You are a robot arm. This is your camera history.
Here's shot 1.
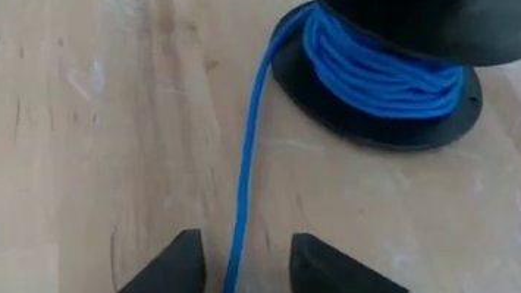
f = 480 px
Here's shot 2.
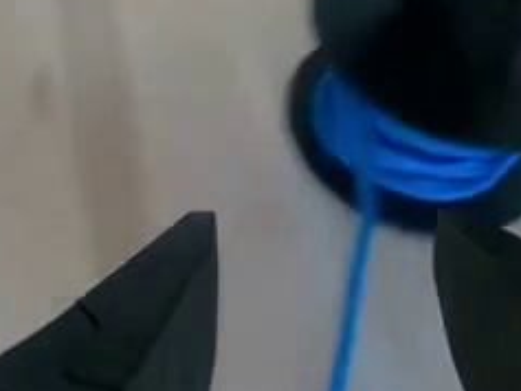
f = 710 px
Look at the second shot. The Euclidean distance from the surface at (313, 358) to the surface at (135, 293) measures 68 mm.
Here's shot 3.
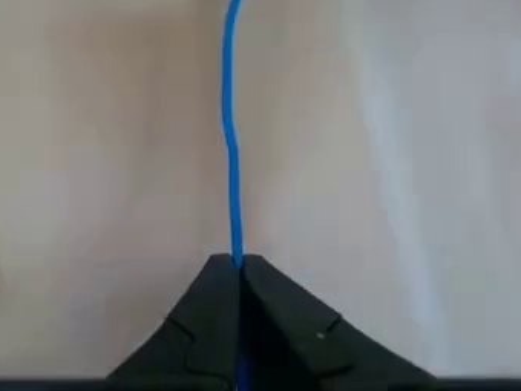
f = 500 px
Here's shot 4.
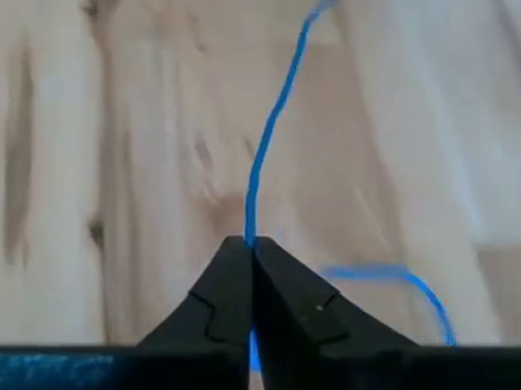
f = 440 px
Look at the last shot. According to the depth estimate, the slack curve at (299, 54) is 217 mm from the camera.
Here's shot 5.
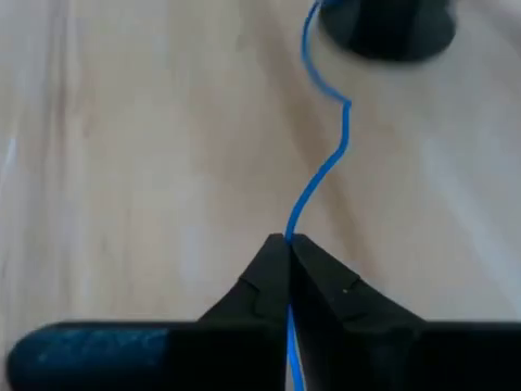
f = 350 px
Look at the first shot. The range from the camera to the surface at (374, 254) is 115 mm.
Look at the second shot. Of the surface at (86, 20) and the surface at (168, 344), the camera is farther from the surface at (86, 20).
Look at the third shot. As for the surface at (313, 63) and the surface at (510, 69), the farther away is the surface at (510, 69).
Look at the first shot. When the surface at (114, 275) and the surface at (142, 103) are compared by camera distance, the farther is the surface at (142, 103).
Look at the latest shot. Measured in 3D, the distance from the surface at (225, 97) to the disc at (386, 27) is 89 mm.
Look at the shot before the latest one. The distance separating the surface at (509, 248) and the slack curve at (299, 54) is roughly 135 mm.
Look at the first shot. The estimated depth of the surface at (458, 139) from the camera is 143 mm.
